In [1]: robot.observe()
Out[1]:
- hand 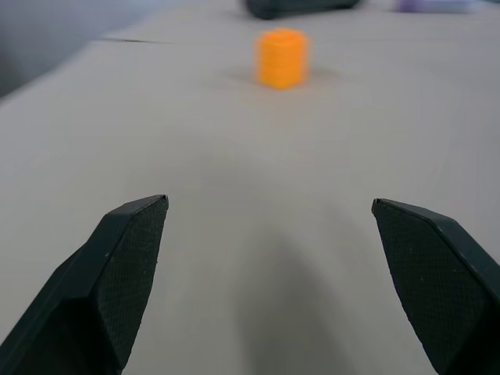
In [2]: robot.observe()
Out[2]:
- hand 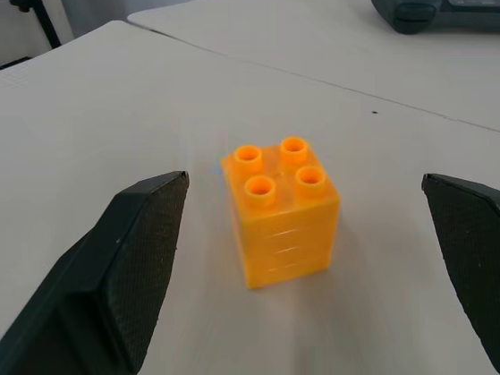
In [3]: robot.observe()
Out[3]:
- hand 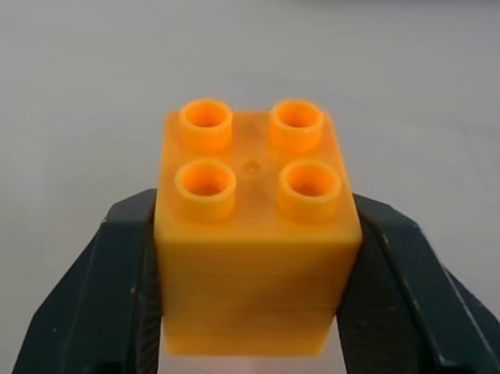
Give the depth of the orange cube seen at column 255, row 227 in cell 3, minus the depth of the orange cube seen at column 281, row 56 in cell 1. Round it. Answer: -19 cm
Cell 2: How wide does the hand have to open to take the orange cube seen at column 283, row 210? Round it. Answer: 3 cm
